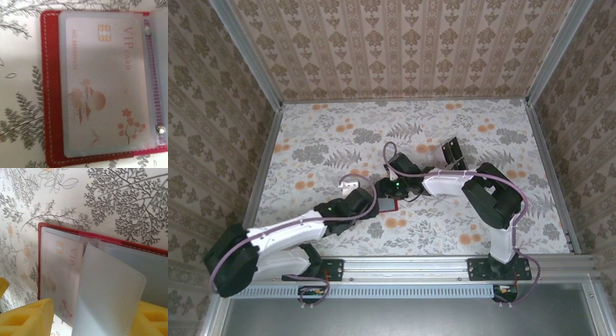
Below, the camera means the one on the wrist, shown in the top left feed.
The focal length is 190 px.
the red card holder located at (51, 89) lateral position vs fingertips (mm): left: 27
the red card holder located at (51, 89) approach depth from the gripper tips (mm): 37
